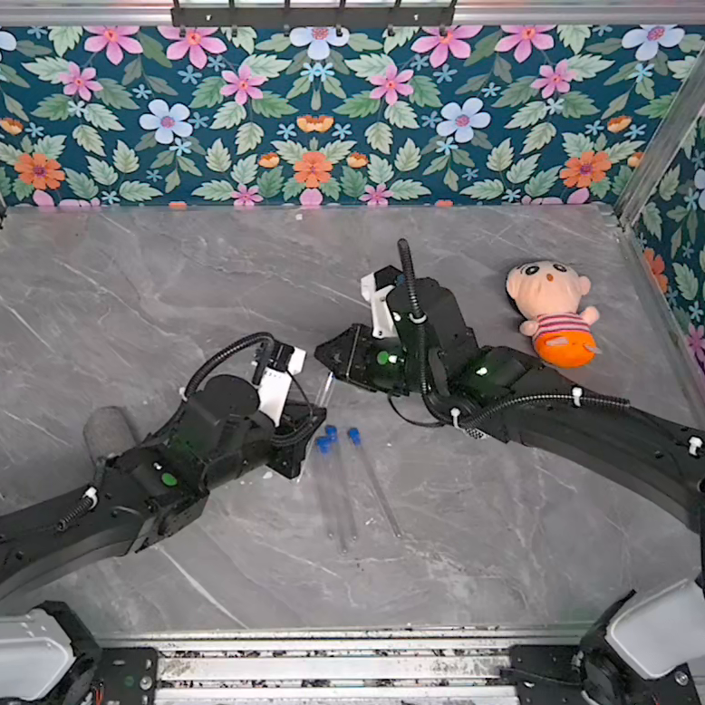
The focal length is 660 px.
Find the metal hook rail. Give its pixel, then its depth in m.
(231, 16), 0.939 m
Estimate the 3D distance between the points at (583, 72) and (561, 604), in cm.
77.5
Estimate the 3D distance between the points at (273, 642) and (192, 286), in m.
0.550
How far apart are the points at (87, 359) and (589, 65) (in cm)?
91.0
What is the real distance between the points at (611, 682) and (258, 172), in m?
0.879
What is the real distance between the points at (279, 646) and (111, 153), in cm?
81.4
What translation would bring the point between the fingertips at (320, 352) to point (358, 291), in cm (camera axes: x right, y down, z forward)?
8.1, -6.9, 26.6
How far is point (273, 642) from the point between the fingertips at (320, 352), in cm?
35.1
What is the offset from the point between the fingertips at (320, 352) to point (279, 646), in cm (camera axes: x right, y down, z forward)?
-5.2, 34.2, -5.8
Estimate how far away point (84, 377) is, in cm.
101.5
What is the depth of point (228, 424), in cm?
63.0
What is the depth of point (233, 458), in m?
0.685
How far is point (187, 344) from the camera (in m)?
1.050
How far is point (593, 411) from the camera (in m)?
0.550
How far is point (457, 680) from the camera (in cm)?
76.4
